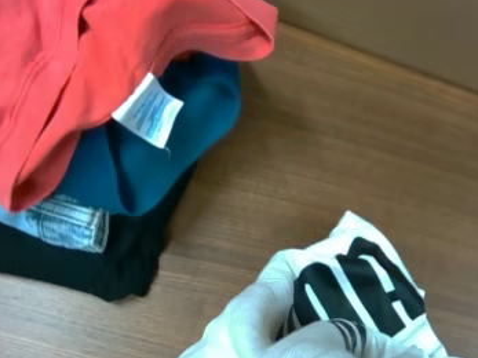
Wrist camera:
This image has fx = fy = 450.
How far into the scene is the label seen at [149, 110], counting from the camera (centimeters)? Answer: 27.6 centimeters.
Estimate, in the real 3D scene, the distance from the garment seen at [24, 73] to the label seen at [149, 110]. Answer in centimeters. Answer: Just about 7.1 centimeters.
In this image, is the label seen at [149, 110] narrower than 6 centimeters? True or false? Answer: true
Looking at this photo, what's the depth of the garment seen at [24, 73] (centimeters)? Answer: Around 25.3 centimeters.
